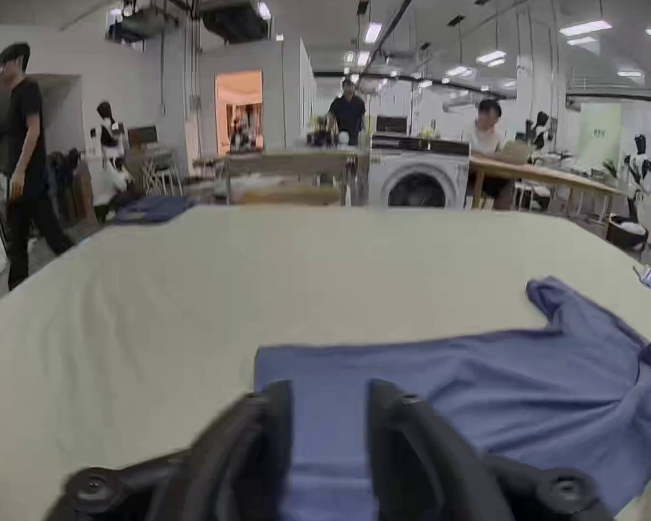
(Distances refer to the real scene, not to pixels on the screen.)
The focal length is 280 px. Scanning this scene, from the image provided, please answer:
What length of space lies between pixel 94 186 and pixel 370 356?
5097 mm

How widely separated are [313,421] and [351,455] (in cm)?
5.2

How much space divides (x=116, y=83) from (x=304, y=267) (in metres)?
5.750

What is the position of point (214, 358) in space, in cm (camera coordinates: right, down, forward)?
(-14.0, 12.4, 32.2)

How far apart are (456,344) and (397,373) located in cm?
10.1

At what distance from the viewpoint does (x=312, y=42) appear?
656.7 centimetres

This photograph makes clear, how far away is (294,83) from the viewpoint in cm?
531.5

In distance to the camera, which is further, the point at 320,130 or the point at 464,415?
the point at 320,130

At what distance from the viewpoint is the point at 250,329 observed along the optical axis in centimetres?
37.8

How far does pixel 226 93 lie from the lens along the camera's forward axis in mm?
5549

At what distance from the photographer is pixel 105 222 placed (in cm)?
283.0

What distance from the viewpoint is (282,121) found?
5679 millimetres

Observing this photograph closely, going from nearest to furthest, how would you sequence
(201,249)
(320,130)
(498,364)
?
(498,364) → (201,249) → (320,130)

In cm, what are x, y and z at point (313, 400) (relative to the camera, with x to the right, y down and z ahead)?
(-1.3, 14.7, 27.0)

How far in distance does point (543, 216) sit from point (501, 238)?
1.956ft

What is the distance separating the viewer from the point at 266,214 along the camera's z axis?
2.992 ft

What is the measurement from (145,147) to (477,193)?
538.1 cm

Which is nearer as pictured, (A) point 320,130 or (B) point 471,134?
(B) point 471,134

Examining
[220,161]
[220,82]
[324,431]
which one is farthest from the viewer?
[220,82]

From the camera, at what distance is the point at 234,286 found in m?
0.482

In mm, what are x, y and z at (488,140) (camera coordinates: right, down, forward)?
(1420, -1048, 2015)

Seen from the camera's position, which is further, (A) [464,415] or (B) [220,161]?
(B) [220,161]

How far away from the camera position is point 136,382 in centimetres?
26.7
